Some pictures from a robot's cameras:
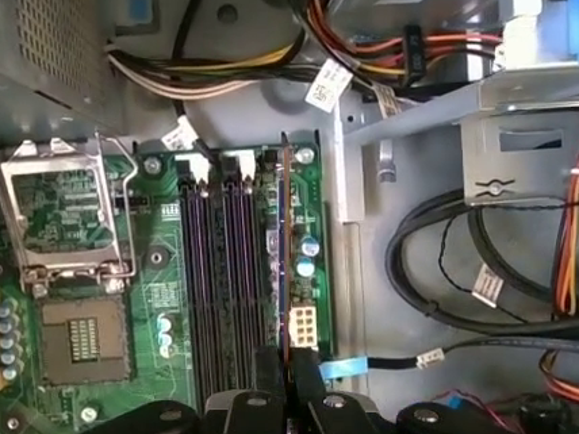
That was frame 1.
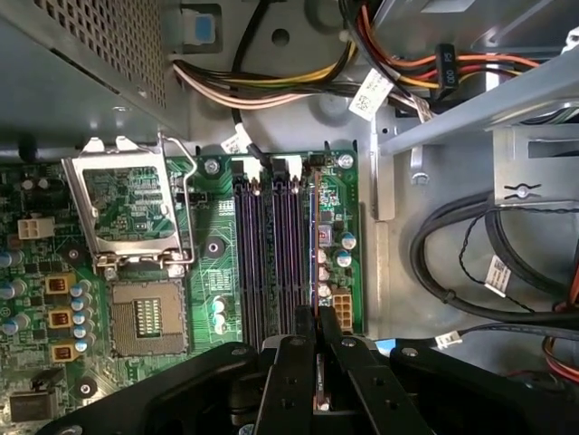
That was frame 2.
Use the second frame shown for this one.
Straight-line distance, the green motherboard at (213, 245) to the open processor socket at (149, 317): 5.2 centimetres.
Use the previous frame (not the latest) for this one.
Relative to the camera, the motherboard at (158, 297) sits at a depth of 25.0 centimetres.
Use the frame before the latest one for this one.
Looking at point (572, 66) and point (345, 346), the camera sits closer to point (572, 66).
